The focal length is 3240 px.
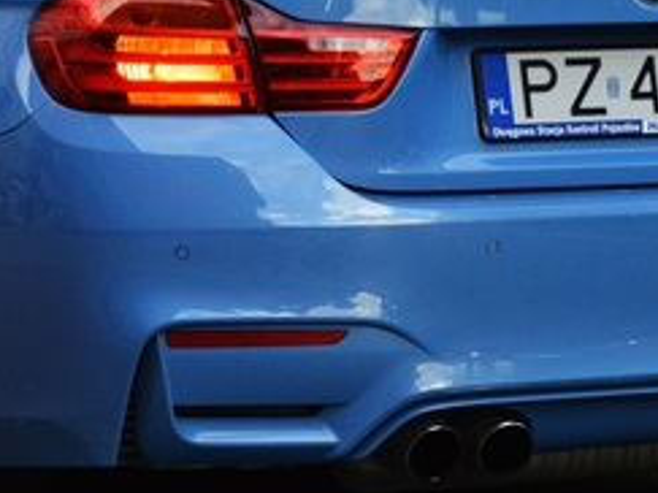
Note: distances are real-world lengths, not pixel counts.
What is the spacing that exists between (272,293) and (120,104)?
369mm

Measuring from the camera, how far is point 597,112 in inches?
195

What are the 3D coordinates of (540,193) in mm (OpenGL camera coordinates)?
(318, 80, -4883)

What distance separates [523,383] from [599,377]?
12 cm

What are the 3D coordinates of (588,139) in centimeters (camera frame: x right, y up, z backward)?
(40, 16, -496)

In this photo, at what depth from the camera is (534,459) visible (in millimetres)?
5006

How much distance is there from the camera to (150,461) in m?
4.80

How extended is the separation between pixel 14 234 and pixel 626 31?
989mm

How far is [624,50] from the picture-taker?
4.99 m

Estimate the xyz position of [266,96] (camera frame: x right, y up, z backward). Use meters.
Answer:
(-0.09, 0.22, -4.80)

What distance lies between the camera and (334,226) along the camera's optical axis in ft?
15.6

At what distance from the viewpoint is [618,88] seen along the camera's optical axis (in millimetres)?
4988

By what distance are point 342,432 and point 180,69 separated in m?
0.59

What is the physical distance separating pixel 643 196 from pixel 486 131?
262mm

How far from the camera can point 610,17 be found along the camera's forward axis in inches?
195

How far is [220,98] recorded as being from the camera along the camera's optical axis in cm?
479

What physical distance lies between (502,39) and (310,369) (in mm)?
598

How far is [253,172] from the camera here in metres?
4.76
